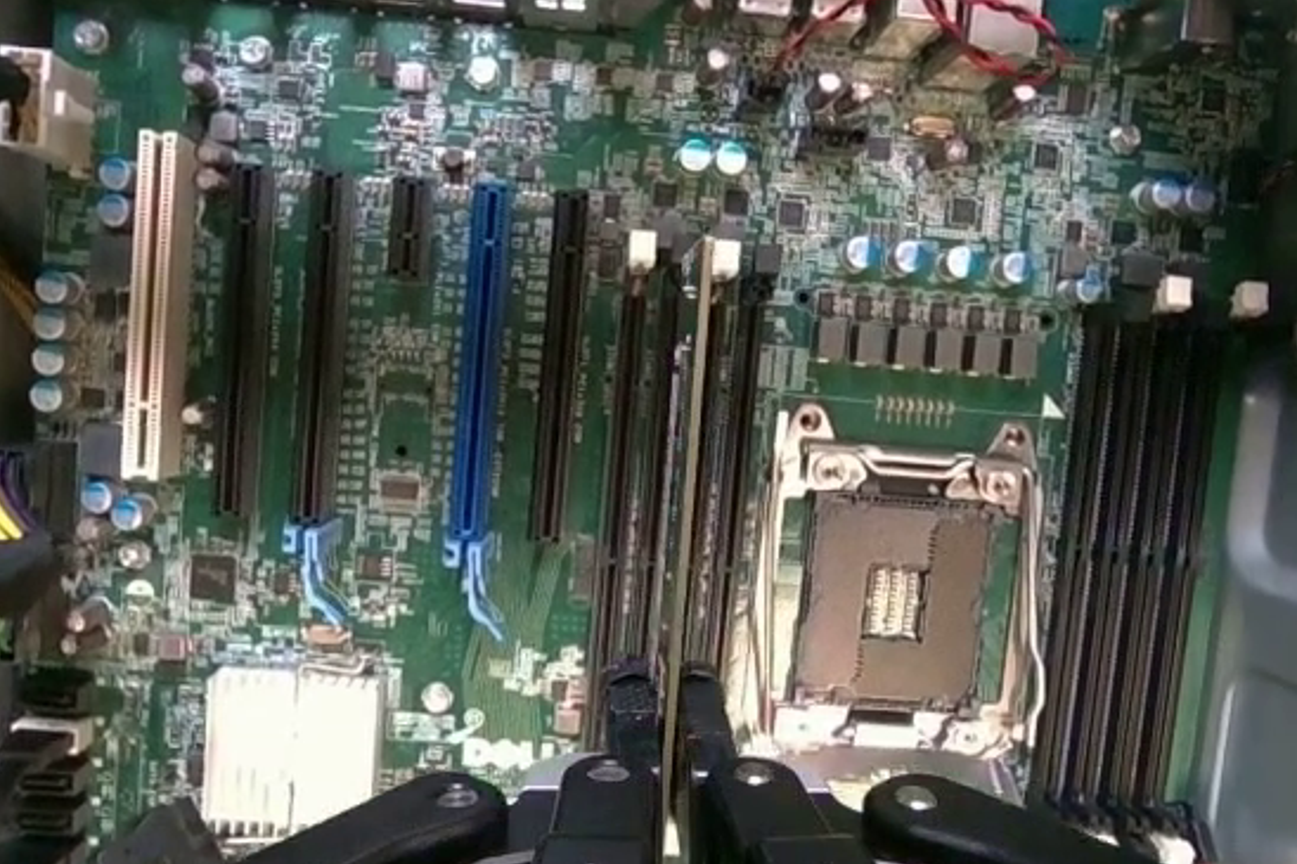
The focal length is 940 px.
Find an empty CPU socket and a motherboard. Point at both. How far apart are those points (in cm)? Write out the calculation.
Empty CPU socket: at (888, 571), depth ≈ 25.2 cm
Motherboard: at (401, 453), depth ≈ 24.7 cm
Difference in the image plane ≈ 13.5 cm
Depth difference = 25.2 - 24.7 = 0.5 cm
Distance = √(difference in the image plane² + depth difference²) = √(13.5² + 0.5²) = 13.5 cm
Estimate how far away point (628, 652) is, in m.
0.25
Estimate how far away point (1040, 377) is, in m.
0.25
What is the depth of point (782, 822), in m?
0.10
